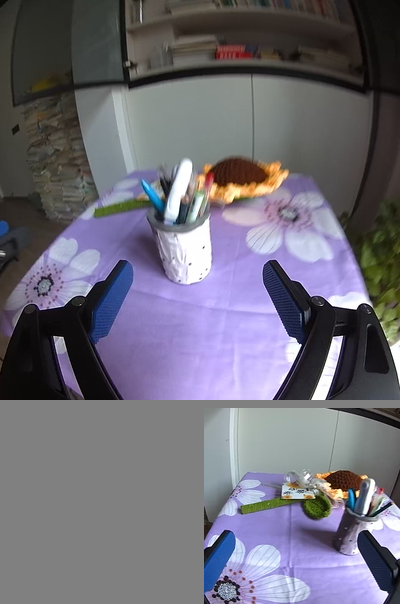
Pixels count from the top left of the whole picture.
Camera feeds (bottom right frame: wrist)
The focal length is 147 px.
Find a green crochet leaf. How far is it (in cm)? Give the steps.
Position in the image: (318, 507)
Opposite edges: (305, 513), (330, 502)
Apparent size = sqrt((330 - 305)^2 + (513 - 502)^2) = 27 px
Actual size ≈ 7.2 cm
Depth = focal length * actual size / apparent size = 147 * 7.2 / 27 = 39.2 cm
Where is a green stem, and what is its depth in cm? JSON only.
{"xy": [269, 506], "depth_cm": 37.1}
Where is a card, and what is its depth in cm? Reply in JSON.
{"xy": [297, 494], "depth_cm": 40.6}
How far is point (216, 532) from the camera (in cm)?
27.7
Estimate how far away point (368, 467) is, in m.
0.831
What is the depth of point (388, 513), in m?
0.419
